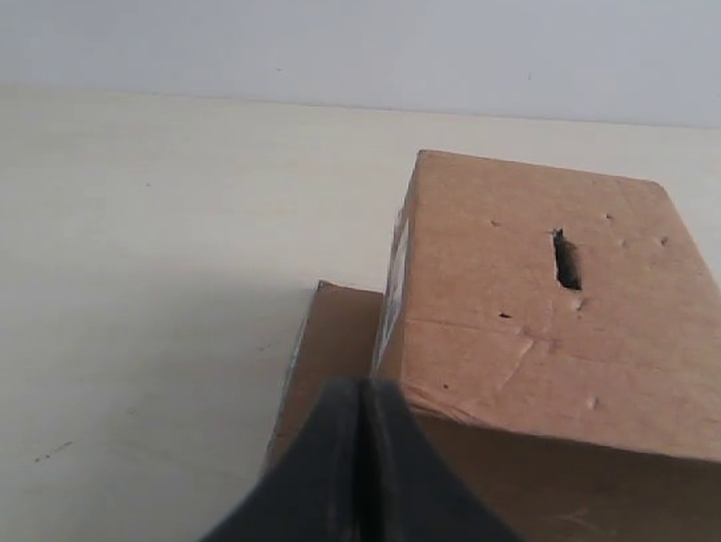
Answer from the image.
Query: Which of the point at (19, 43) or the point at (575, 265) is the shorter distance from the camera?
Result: the point at (575, 265)
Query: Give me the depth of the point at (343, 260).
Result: 453 mm
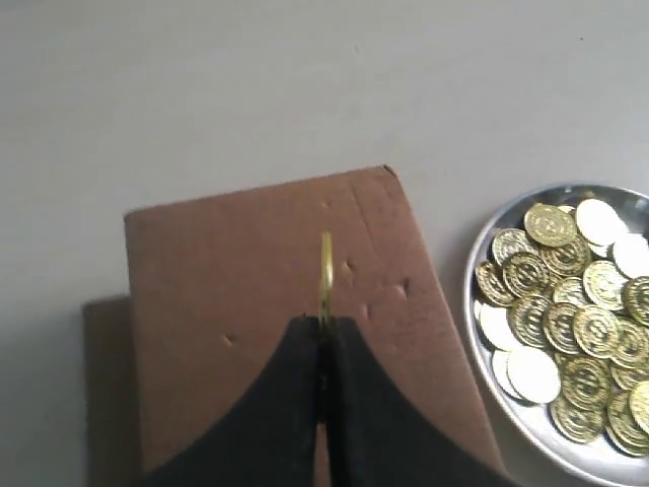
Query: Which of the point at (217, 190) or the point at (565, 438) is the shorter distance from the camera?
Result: the point at (565, 438)
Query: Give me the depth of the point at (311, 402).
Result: 83 mm
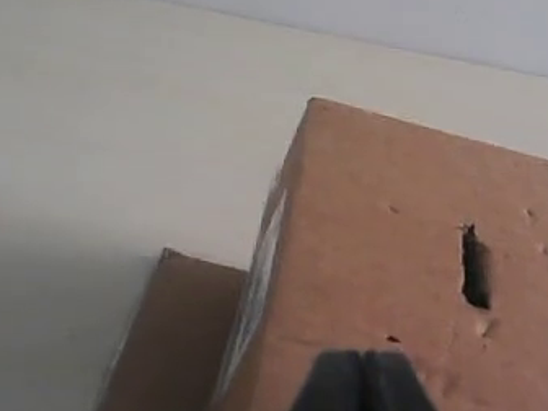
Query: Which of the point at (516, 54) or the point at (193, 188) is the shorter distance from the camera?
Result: the point at (193, 188)
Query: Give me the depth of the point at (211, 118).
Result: 517 mm
